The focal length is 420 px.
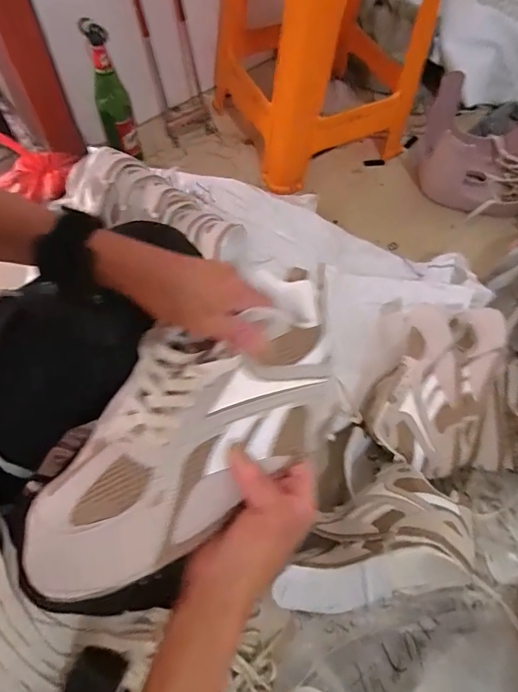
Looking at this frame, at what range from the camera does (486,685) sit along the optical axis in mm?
533

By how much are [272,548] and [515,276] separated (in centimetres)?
75.5

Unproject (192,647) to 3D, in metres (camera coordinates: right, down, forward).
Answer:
(-0.037, 0.164, 0.241)

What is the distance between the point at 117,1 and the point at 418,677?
45.84 inches

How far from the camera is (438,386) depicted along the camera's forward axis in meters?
0.597

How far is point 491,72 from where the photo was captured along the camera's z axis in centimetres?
103.3

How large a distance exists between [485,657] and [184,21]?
126.7cm

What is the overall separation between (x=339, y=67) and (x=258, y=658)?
129.5 centimetres

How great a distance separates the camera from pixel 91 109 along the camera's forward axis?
3.574 feet

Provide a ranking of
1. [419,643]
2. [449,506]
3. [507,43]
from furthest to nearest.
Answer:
[507,43] > [419,643] > [449,506]

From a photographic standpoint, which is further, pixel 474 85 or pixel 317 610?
pixel 474 85

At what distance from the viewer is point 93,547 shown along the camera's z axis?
0.832 ft

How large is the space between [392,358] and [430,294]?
135 millimetres

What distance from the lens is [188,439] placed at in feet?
0.920

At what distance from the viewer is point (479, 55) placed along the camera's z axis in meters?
1.018

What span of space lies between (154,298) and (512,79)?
124.2cm

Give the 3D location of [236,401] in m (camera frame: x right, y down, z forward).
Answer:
(-0.016, 0.037, 0.288)

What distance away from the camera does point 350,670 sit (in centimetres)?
57.8

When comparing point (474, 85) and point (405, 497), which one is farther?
point (474, 85)

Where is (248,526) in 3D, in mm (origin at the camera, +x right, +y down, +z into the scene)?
(-7, 110, 266)

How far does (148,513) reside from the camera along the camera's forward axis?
0.262 m

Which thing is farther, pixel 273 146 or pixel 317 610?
pixel 273 146

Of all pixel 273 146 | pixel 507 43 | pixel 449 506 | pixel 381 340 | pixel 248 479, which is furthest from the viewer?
pixel 507 43
